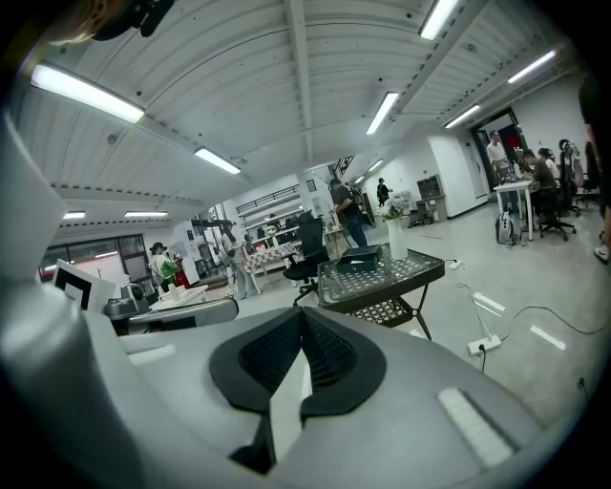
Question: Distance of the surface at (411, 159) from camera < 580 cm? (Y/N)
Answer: Y

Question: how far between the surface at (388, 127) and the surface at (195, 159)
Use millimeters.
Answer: 4312 mm

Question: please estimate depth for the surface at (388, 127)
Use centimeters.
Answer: 264.8 cm

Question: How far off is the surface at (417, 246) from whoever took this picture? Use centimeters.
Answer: 240.1 cm

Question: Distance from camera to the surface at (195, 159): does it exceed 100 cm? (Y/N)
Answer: Y

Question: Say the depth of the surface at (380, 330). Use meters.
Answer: 0.069 m

